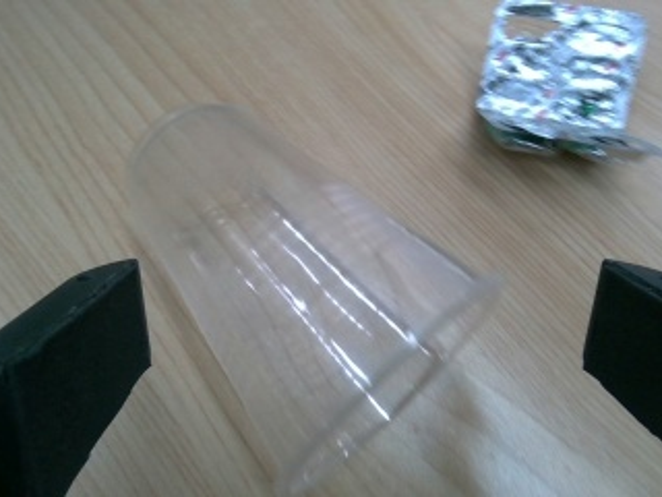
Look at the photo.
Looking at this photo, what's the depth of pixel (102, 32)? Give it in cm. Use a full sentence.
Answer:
The camera sees pixel (102, 32) at a depth of 20.6 centimeters.
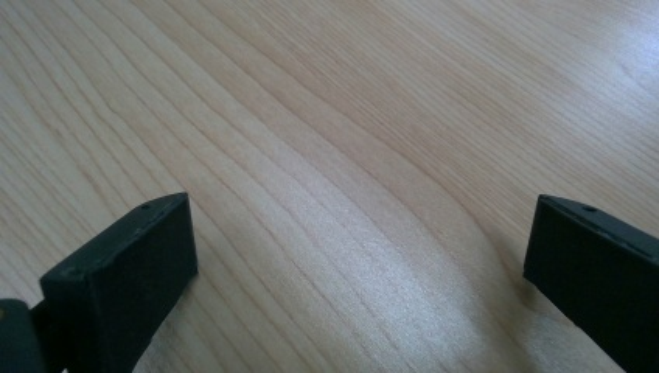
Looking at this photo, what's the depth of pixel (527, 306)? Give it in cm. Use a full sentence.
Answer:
The camera sees pixel (527, 306) at a depth of 9.3 centimeters.
